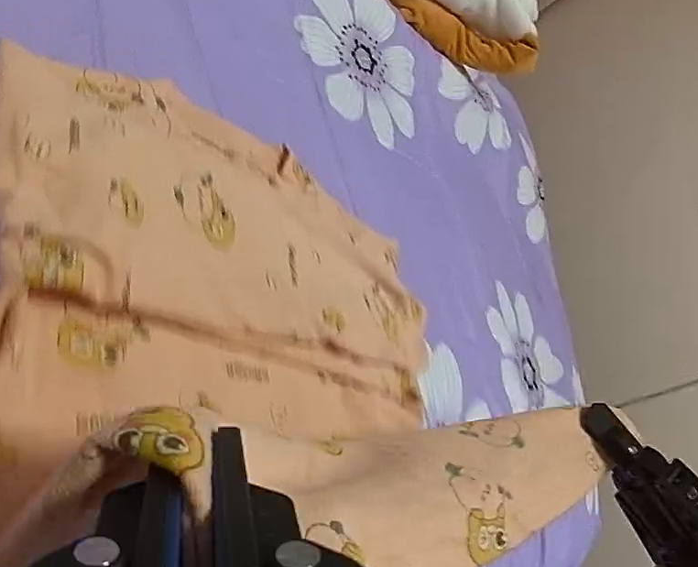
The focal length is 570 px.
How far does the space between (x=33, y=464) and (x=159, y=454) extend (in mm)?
133

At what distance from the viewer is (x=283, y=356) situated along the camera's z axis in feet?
1.12

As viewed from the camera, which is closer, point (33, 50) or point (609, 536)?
point (33, 50)

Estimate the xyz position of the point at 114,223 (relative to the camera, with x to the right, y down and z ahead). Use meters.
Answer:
(-0.108, -0.029, 0.245)

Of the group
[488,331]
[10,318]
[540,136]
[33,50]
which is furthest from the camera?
[540,136]

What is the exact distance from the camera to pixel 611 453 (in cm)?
30.4

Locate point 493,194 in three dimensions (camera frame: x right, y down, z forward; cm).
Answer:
(24.9, -14.8, 92.8)

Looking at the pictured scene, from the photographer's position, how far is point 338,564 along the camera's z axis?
2.92 inches

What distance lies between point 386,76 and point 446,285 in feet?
0.97

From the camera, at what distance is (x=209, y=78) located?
1.379 ft

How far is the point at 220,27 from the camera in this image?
470 millimetres

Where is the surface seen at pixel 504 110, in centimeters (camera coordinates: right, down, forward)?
(30.9, -32.3, 101.6)

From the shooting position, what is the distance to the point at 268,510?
3.49 inches

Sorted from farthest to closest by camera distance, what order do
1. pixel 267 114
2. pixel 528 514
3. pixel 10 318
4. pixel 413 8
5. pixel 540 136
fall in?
pixel 540 136, pixel 413 8, pixel 267 114, pixel 528 514, pixel 10 318

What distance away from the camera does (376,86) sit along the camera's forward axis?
2.264ft

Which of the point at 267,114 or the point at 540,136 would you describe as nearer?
the point at 267,114

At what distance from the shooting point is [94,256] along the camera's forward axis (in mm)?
229

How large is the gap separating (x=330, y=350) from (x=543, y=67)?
5.299ft

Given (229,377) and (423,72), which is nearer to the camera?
(229,377)

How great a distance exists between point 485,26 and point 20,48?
0.75 m

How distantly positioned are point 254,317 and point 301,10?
1.422 ft

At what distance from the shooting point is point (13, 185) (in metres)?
0.22

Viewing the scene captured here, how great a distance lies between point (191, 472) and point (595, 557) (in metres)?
1.39
